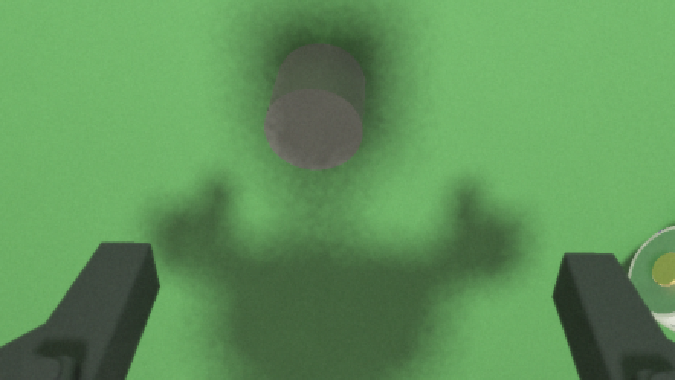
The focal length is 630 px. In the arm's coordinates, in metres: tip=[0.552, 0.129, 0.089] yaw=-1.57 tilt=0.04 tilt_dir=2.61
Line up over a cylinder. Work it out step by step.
Cylinder: at (316, 107)
Going straight down, the gripper lands at: (368, 33)
Gap right in the picture ≈ -0.013 m
Gap up in the picture ≈ -0.009 m
Picture right, in the arm's axes = (cos(yaw), sin(yaw)) = (cos(-1.57), sin(-1.57)) = (0.001, -1.000)
Picture up, in the arm's axes = (-sin(yaw), cos(yaw)) = (1.000, 0.001)
Move = gap right × picture right + gap up × picture up = -0.013 × (0.001, -1.000) + (-0.009) × (1.000, 0.001) = (-0.009, 0.013) m
Goal = tip + move = (0.552, 0.129) + (-0.009, 0.013) = (0.543, 0.142) m
Length of the move = √((-0.009)² + 0.013²) = 0.016 m
Already lined up (within 0.02 m)? 0.016 < 0.02, so yes
